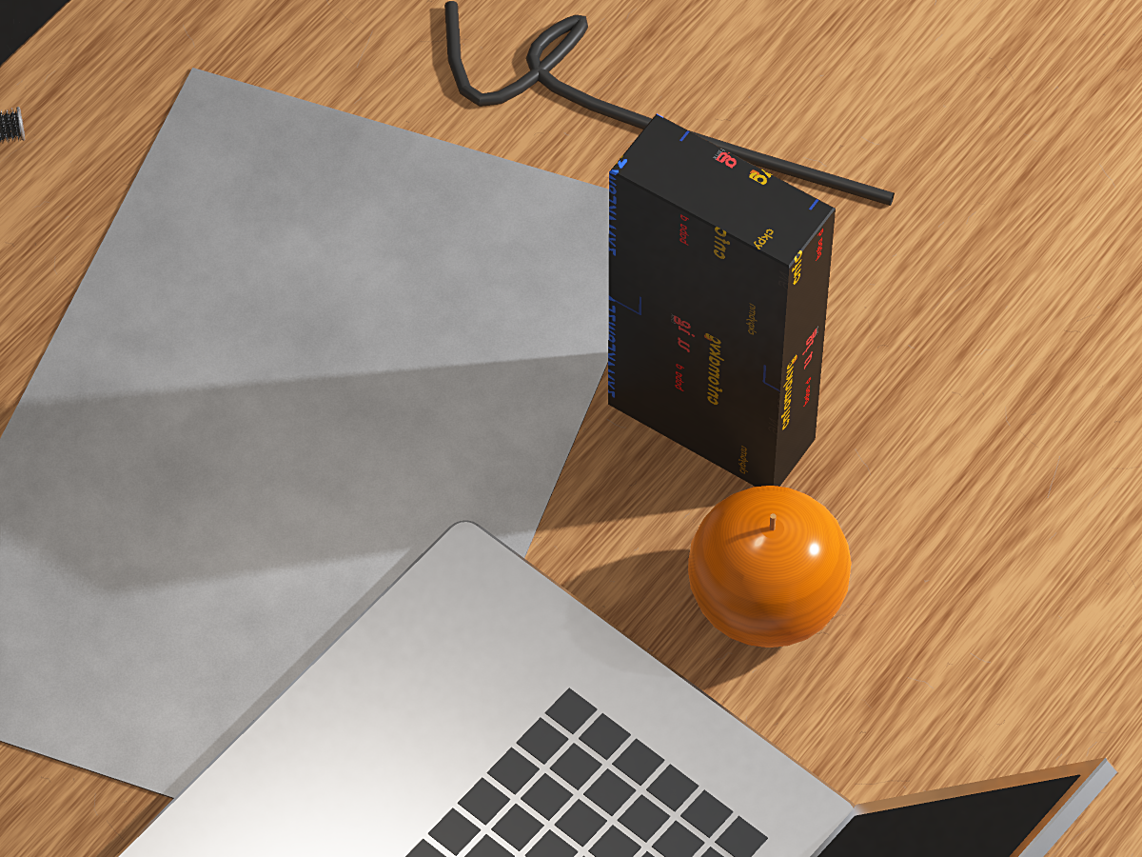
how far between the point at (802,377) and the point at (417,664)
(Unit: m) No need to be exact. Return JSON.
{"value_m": 0.2}
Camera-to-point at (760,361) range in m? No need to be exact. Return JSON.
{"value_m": 1.7}
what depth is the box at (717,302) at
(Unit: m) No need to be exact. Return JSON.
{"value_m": 1.7}
